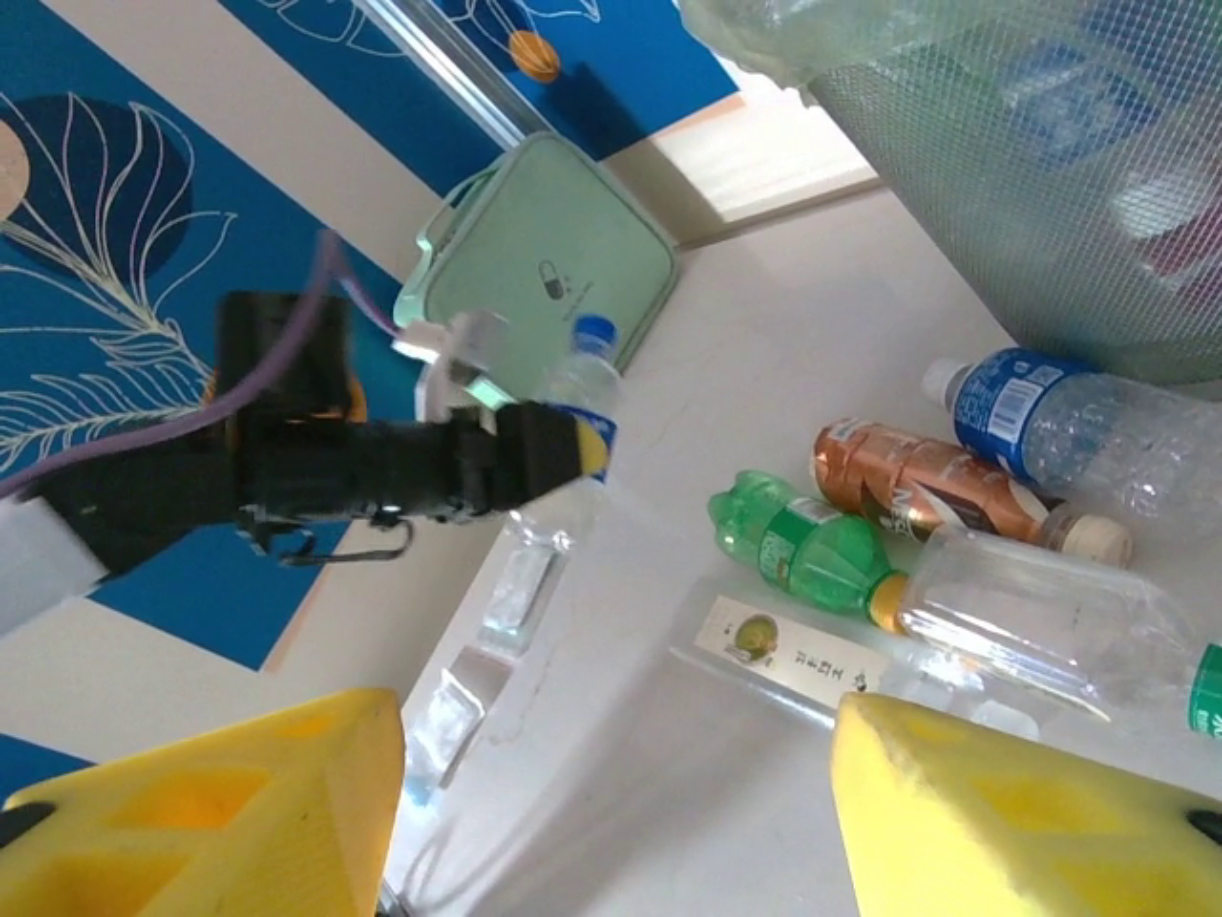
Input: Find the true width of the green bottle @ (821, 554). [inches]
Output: ~2.2 inches
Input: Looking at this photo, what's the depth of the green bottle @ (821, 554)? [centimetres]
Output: ~40.8 centimetres
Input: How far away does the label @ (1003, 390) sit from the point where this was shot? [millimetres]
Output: ~379 millimetres
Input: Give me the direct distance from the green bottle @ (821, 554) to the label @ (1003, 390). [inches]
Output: ~4.9 inches
